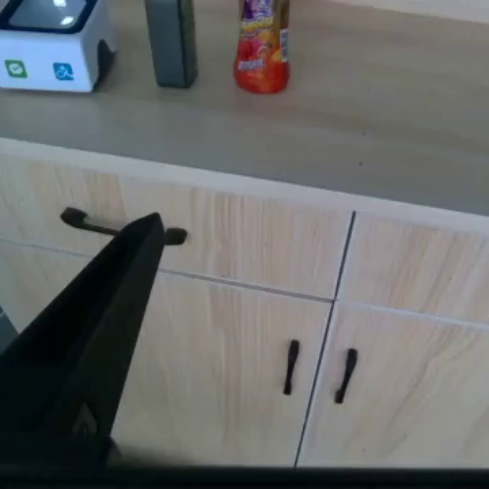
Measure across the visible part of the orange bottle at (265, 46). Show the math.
Physical size ≈ 5.1 cm
Endpoints: (238, 46), (287, 47)
Apparent size = √((287 - 238)² + (47 - 46)²) = 49 px
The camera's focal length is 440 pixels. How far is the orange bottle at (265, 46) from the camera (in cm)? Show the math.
Depth = focal length · physical size / apparent size = 440 · 5.1 / 49 = 45.8 cm
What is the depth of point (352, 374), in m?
0.60
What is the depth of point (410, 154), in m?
0.44
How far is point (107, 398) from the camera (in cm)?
8.5
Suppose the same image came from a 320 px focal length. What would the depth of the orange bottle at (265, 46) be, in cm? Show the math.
Depth = focal length · physical size / apparent size = 320 · 5.1 / 49 = 33.3 cm
